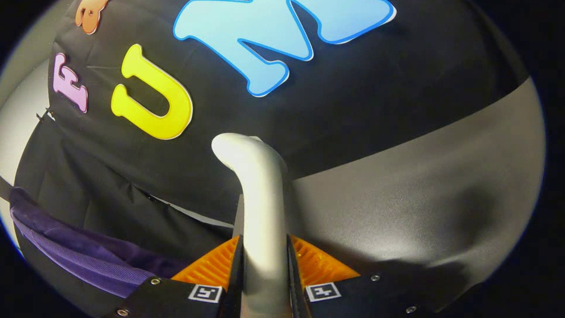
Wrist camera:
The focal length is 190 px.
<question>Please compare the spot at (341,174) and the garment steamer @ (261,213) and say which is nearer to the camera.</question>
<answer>garment steamer @ (261,213)</answer>
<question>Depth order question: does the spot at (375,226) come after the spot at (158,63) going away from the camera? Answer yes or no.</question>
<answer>no</answer>
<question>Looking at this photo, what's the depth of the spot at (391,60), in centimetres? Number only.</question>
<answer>27.2</answer>
